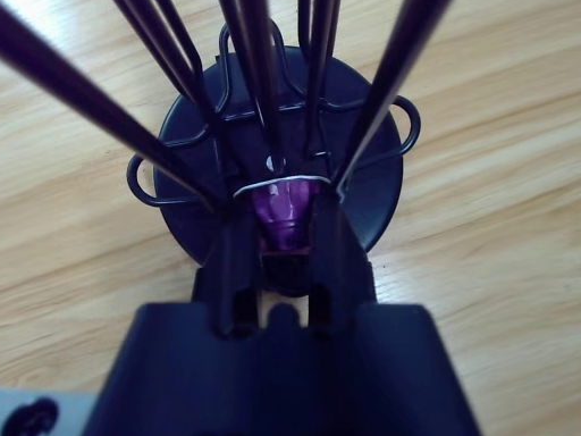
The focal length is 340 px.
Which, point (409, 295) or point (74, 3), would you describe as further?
point (74, 3)

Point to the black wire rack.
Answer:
[279,157]

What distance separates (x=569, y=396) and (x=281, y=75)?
0.187m

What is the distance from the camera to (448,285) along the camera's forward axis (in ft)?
0.488

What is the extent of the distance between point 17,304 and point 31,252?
0.99 inches

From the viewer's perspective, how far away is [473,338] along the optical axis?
0.477 feet

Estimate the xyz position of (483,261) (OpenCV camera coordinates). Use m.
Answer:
(0.085, 0.019, 0.150)

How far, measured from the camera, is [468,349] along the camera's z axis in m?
0.145

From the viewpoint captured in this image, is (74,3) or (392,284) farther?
(74,3)

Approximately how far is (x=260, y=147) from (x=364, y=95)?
5.3 centimetres

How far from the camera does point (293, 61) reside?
0.517ft

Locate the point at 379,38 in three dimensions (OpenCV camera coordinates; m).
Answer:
(0.043, -0.086, 0.165)

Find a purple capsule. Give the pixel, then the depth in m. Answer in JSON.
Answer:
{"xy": [284, 211], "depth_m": 0.107}

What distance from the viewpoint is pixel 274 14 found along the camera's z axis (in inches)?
6.63

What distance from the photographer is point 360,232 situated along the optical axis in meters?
0.146

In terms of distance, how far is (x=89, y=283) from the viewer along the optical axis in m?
0.153

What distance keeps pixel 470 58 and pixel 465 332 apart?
125mm

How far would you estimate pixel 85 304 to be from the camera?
15.2 cm
